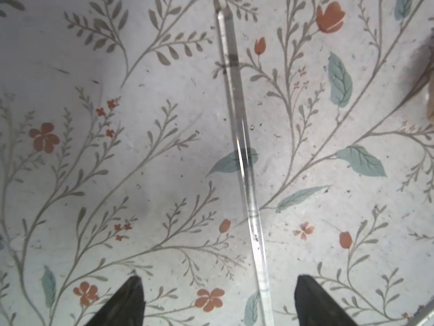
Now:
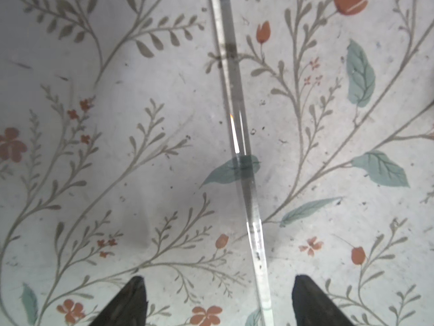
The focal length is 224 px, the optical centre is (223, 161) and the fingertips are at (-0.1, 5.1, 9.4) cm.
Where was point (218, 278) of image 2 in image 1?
[221, 261]
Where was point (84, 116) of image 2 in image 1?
[110, 113]
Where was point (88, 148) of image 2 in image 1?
[111, 141]
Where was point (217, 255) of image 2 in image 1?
[221, 239]
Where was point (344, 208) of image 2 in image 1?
[331, 196]
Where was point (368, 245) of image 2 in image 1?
[354, 230]
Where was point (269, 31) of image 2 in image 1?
[265, 45]
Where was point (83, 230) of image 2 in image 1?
[102, 215]
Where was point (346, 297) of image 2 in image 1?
[336, 280]
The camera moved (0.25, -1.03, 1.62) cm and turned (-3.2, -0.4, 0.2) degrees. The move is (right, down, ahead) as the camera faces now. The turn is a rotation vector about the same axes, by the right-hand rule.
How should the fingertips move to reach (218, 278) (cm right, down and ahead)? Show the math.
Match in image 1: (221, 261)
Lens distortion: small
Without the rotation = (221, 261) rotated by (3.2, 0.4, -0.2) degrees = (223, 246)
Disparity in y = 246 − 278 = -32 px
Pixels from centre = 246 − 161 = 85 px
Depth = (focal length × move down − pixels from centre × move ahead) / disparity = (224 × (-1.03) − 85 × 1.62) / (-32) = (-230.72 − 137.7) / (-32) = -368.42 / (-32) = 11.5 cm
Right of the camera ≈ -0.2 cm
Down from the camera ≈ 5.6 cm
Offset = (right, down, depth) − fingertips = (-0.2, 5.6, 11.5) − (-0.1, 5.1, 9.4) = (-0.1, 0.5, 2.1) cm
Between the fingers? no
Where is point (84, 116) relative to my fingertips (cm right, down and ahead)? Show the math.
Match in image 1: (110, 113)
Lens distortion: small
Without the rotation = (110, 113) rotated by (3.2, 0.4, -0.2) degrees = (110, 100)
Disparity in x = 110 − 84 = 26 px
Pixels from centre = 110 − 223 = -113 px
Depth = (focal length × move right − pixels from centre × move ahead) / disparity = (224 × 0.25 − (-113) × 1.62) / 26 = (56 − (-183.06)) / 26 = 239.06 / 26 = 9.2 cm
Right of the camera = (x − centre x) × depth / focal length = (84 − 223) × 9.2 / 224 = -5.7 cm
Down from the camera = (y − centre y) × depth / focal length = (116 − 161) × 9.2 / 224 = -1.8 cm
Offset = (right, down, depth) − fingertips = (-5.7, -1.8, 9.2) − (-0.1, 5.1, 9.4) = (-5.6, -6.9, -0.2) cm
Between the fingers? no
